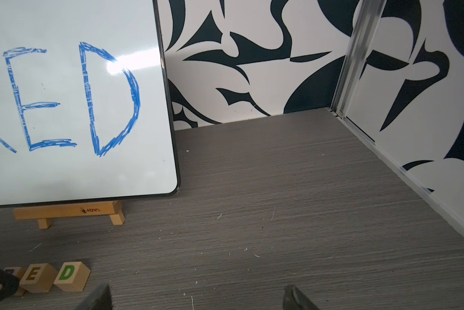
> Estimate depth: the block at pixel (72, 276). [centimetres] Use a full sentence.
The z-distance from the camera to the block at pixel (72, 276) is 29 cm.
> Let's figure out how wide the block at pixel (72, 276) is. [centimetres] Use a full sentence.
The block at pixel (72, 276) is approximately 4 cm in width.
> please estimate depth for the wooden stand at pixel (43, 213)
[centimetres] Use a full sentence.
From the lens, the wooden stand at pixel (43, 213) is about 36 cm away.
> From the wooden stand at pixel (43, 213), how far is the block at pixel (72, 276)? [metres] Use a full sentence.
Taking depth into account, the wooden stand at pixel (43, 213) and the block at pixel (72, 276) are 0.14 m apart.
